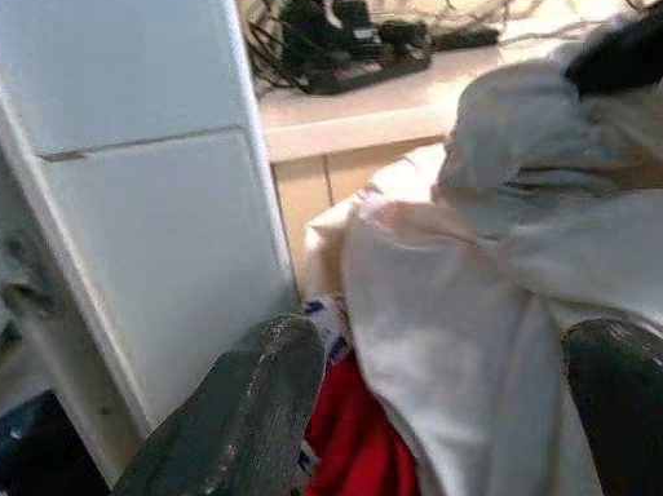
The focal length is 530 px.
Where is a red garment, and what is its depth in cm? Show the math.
Location: (362, 486)
Edges: (310, 478), (405, 444)
Span in pixels = sqrt((405 - 310)^2 + (478 - 444)^2) = 101 px
Actual span ≈ 5.4 cm
Depth = focal length * actual span / span in pixels = 530 * 5.4 / 101 = 28.3 cm
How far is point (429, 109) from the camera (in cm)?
60.1
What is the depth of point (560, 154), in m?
0.28
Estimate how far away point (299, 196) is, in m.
0.62
